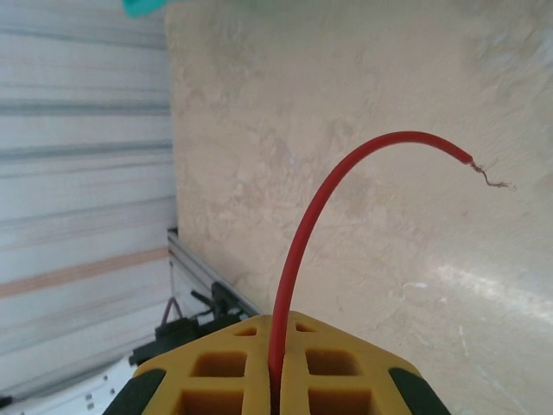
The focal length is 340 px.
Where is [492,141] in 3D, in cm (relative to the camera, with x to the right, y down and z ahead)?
(13.1, -3.8, 20.2)

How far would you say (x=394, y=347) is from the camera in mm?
288

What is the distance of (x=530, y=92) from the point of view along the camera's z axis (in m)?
0.184

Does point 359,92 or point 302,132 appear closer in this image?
point 359,92

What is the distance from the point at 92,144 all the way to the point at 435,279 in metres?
0.584

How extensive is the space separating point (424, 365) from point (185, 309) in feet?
1.823

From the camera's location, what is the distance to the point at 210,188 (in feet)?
1.708

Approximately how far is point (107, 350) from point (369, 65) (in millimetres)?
755

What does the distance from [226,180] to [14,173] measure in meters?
0.358

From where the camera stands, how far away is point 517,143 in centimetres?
19.3

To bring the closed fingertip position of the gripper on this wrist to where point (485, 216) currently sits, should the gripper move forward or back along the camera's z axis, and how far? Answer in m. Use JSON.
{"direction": "forward", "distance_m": 0.119}

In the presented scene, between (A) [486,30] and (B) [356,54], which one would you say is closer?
(A) [486,30]

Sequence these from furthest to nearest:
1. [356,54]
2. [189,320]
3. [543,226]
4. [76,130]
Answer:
[76,130], [189,320], [356,54], [543,226]

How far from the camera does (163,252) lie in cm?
73.4

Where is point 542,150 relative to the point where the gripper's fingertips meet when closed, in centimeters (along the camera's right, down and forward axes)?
(14.5, -6.4, 9.0)

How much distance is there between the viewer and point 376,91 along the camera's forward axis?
261mm

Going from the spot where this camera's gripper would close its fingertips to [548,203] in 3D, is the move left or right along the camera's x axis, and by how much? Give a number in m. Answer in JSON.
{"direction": "right", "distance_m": 0.150}

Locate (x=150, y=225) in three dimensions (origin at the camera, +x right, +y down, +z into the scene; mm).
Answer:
(-255, 41, 700)

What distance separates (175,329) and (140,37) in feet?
1.638

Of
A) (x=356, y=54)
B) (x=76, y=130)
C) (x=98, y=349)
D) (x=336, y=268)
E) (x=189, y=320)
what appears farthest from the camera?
(x=98, y=349)

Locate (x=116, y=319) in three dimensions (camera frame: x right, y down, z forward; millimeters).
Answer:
(-333, 240, 712)

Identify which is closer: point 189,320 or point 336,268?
point 336,268

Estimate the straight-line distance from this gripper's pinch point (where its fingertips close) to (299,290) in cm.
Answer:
29.8

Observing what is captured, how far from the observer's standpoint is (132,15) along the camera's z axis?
366mm

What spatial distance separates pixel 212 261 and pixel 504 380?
1.405ft

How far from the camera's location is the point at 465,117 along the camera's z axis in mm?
213

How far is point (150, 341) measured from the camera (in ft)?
2.536
